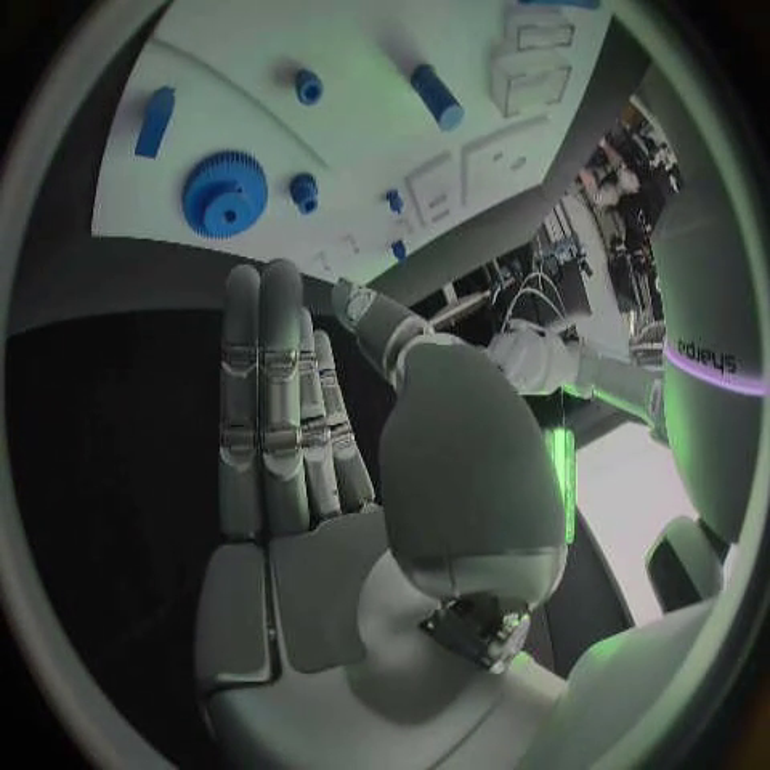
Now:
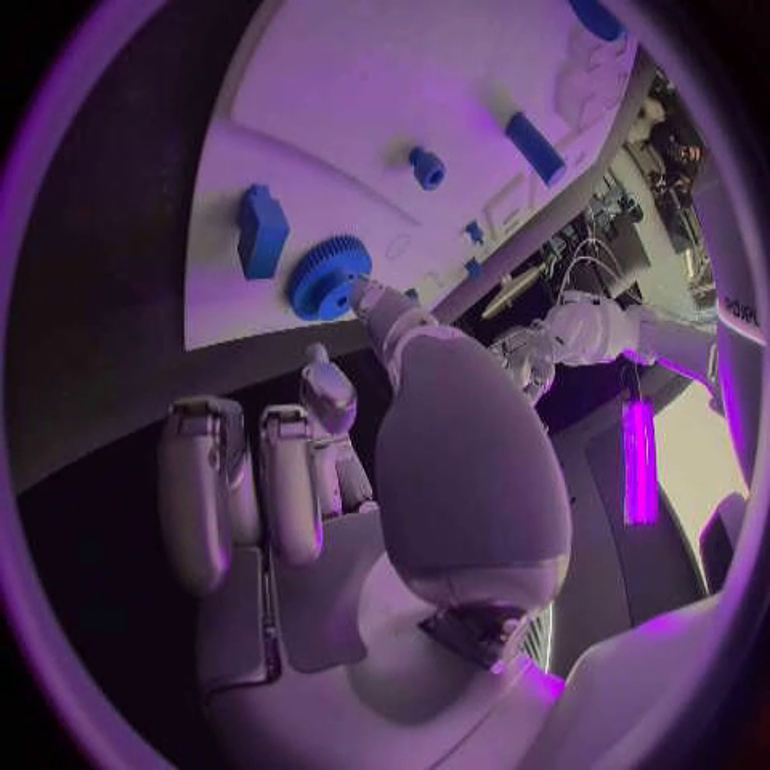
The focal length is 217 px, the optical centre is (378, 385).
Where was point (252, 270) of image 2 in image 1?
[139, 148]
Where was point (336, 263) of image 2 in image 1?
[229, 175]
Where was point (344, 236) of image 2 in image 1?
[240, 153]
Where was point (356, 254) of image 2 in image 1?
[251, 172]
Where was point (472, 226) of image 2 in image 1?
[392, 195]
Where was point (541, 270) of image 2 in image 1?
[485, 296]
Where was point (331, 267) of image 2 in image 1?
[223, 177]
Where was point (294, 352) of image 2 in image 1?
[197, 281]
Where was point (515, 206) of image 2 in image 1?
[443, 189]
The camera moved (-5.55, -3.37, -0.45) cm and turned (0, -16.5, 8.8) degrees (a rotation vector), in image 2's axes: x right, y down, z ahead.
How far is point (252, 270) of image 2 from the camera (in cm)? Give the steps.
Match in image 1: (139, 148)
Lens distortion: too large to triangulate
Estimated depth ≈ 6.9 cm
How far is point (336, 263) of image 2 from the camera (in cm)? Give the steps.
Match in image 1: (229, 175)
Lens distortion: too large to triangulate
Estimated depth ≈ 12.0 cm
